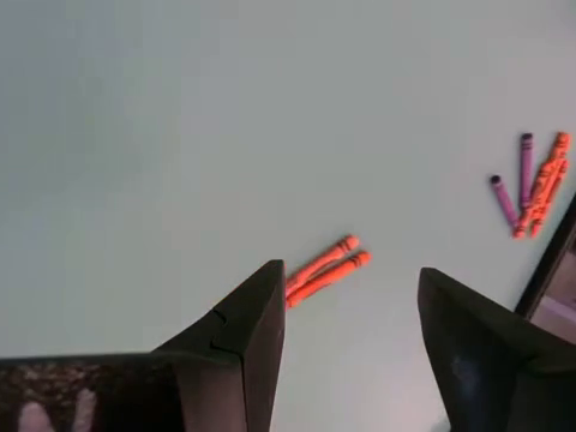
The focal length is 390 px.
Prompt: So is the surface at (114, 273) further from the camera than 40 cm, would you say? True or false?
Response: false

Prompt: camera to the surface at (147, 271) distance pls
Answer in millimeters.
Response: 207 mm

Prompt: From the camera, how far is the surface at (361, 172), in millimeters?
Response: 258 mm

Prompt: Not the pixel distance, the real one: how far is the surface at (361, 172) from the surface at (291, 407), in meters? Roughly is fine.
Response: 0.19 m

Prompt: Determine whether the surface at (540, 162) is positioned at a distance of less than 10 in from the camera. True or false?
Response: false

